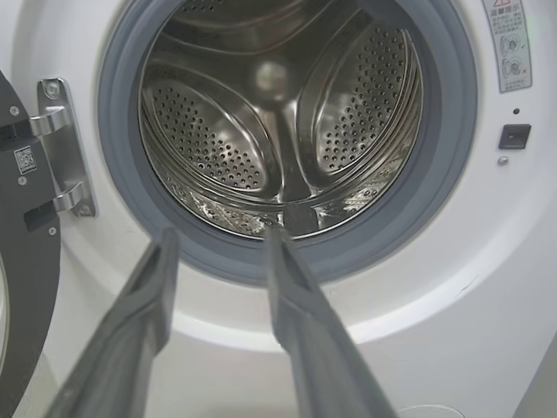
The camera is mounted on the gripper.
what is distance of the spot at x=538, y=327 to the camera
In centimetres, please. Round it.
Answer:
~44 centimetres.
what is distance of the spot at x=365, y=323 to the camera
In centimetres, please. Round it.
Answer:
~46 centimetres.
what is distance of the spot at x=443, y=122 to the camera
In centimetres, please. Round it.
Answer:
~36 centimetres.
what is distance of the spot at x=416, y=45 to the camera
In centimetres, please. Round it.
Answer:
~36 centimetres.
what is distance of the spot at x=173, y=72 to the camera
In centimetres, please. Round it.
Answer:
~70 centimetres.
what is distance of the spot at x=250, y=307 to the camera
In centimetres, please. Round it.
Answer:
~45 centimetres.
